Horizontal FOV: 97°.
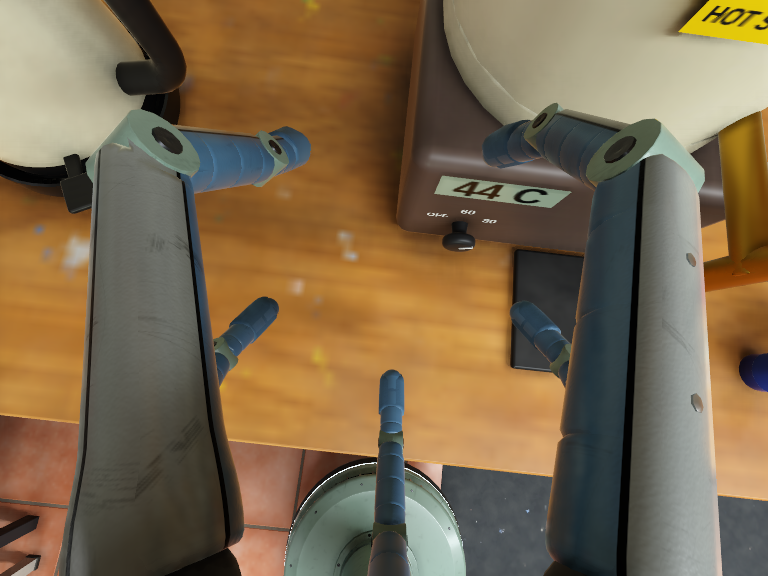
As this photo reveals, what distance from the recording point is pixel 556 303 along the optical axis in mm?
309

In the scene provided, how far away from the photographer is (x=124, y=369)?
40 mm

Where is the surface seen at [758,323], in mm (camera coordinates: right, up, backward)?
(357, -34, -325)

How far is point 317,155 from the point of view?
13.07 inches

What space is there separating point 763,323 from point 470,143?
1.170 ft

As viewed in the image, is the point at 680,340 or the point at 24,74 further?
the point at 24,74

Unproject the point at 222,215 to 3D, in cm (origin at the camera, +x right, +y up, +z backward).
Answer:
(-15.0, 6.7, -31.6)

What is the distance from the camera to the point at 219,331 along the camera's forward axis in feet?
0.97

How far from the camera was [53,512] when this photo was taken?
3.318 feet

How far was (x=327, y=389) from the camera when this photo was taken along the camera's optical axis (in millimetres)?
293

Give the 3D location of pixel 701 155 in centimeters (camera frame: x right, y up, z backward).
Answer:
(19.0, 7.9, -20.4)

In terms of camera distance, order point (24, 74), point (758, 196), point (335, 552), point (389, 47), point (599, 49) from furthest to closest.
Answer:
point (335, 552)
point (389, 47)
point (24, 74)
point (758, 196)
point (599, 49)

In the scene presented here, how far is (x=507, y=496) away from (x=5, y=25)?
1.35 metres

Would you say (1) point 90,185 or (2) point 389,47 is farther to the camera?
(2) point 389,47

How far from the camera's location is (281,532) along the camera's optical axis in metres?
1.03

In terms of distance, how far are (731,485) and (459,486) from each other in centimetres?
90.9

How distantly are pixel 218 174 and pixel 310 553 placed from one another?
0.97 metres

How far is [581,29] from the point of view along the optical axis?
0.14 m

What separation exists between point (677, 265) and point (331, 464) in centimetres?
118.9

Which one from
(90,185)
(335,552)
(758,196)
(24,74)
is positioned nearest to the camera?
(758,196)

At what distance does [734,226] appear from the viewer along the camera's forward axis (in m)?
0.17

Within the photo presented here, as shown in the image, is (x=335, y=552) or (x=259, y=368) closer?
(x=259, y=368)

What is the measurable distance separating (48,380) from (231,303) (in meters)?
0.16
